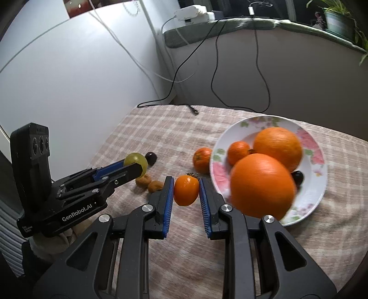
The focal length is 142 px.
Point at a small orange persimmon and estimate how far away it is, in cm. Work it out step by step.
Location: (185, 190)
Edges: (186, 173), (186, 206)
Span in the image = 206 - 173 = 33 px
Actual span: about 2.9 cm
Distance from the camera = focal length * actual span / span in the image = 142 * 2.9 / 33 = 12.5 cm
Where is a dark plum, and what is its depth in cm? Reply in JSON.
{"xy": [298, 177], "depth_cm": 14.0}
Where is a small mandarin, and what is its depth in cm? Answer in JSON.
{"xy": [238, 152], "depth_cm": 17.8}
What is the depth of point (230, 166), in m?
0.196
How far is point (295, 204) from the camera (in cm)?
12.6
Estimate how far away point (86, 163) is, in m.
0.348
